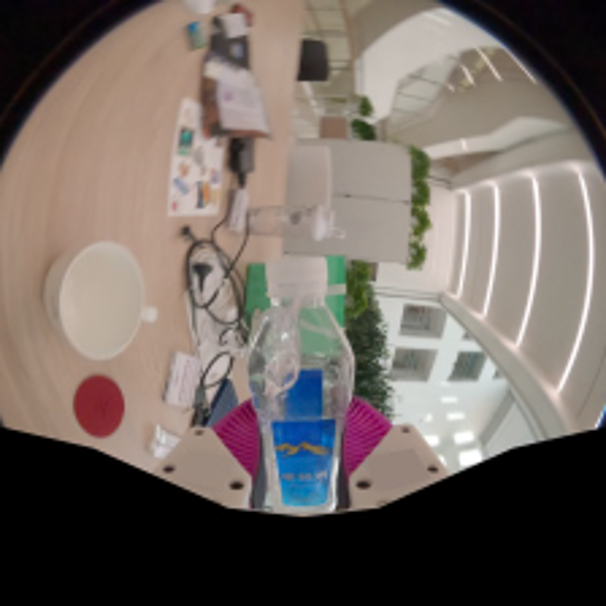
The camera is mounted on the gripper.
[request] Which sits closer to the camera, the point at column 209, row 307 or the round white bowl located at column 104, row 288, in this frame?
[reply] The round white bowl located at column 104, row 288.
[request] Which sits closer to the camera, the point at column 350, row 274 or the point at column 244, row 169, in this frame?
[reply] The point at column 244, row 169.
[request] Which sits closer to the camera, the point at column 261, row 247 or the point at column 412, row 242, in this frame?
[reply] The point at column 261, row 247.
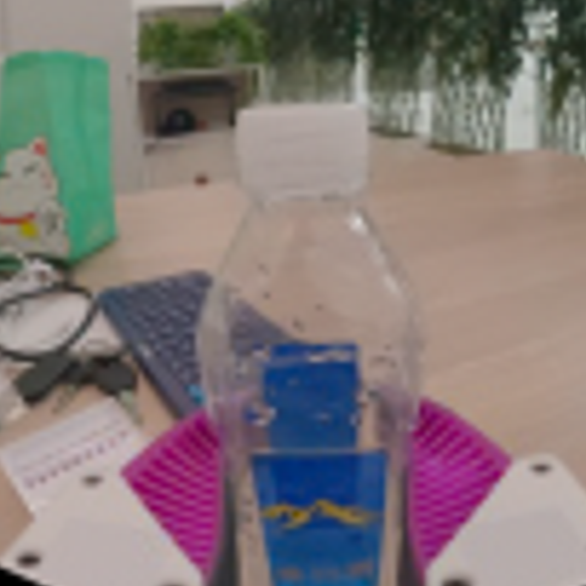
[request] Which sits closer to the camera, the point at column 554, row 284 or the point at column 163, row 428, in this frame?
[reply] The point at column 163, row 428.
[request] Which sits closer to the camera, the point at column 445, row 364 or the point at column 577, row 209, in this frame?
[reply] The point at column 445, row 364.
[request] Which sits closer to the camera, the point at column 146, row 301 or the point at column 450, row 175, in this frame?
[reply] The point at column 146, row 301.
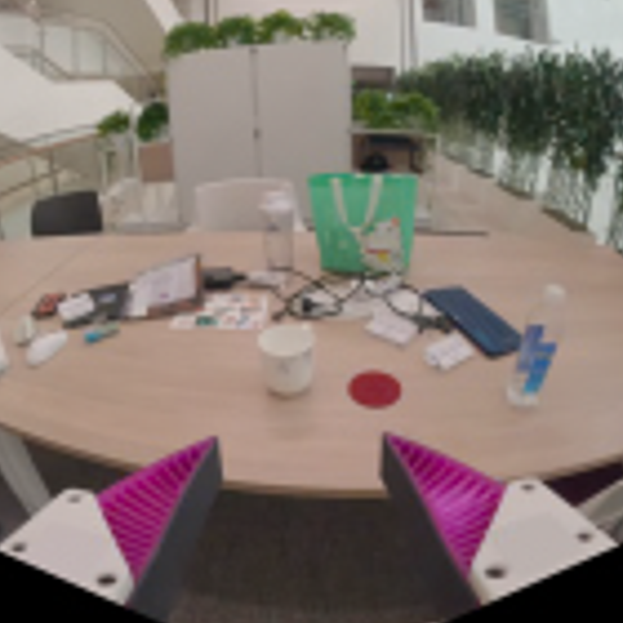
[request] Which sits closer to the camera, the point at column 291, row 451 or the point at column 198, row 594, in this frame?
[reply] The point at column 291, row 451.
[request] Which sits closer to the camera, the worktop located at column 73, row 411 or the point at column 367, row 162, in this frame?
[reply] The worktop located at column 73, row 411.
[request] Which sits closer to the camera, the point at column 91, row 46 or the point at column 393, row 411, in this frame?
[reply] The point at column 393, row 411.
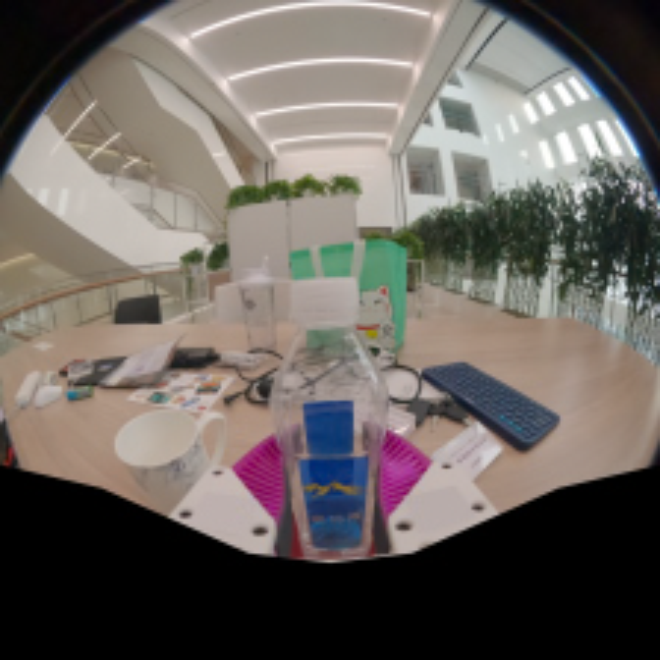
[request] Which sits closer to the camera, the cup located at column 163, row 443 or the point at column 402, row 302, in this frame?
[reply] The cup located at column 163, row 443.
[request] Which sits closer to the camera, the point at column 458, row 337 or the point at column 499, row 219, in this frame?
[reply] The point at column 458, row 337.
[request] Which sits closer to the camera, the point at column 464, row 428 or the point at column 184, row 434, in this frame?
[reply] The point at column 184, row 434.
